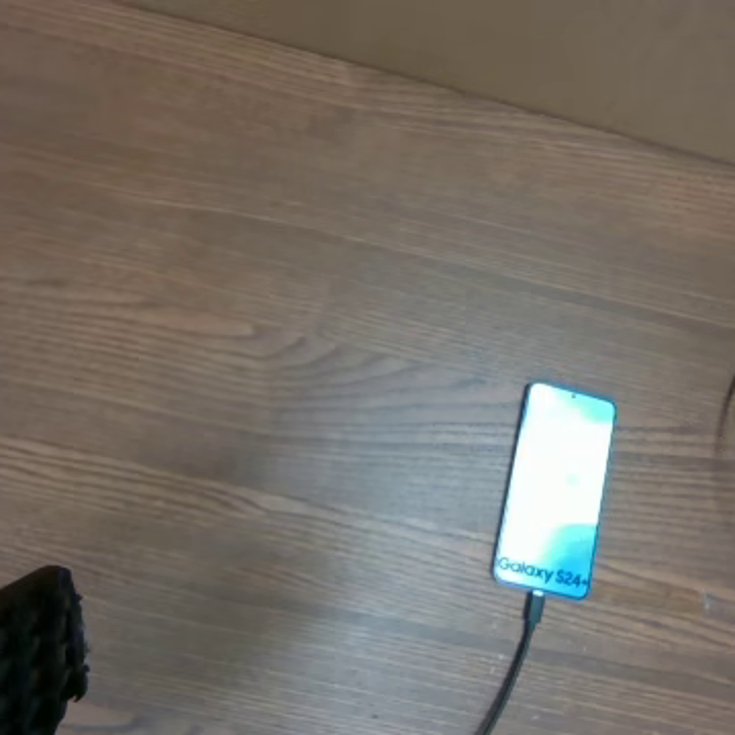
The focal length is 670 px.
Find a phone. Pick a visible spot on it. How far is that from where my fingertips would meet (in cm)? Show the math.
Where the fingertips would meet: pixel (395, 603), depth ≈ 9.5 cm
Phone: pixel (548, 542), depth ≈ 50.4 cm
Ahead = object depth − fingertip depth = 50.4 − 9.5 = 40.9 cm
Right of the fingertips ≈ 11.2 cm
Down from the fingertips ≈ 9.8 cm
Distance = √(ahead² + right² + down²) = √(40.9² + 11.2² + 9.8²) = 43.5 cm
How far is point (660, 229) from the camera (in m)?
0.590
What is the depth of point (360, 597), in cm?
48.2
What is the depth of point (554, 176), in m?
0.588
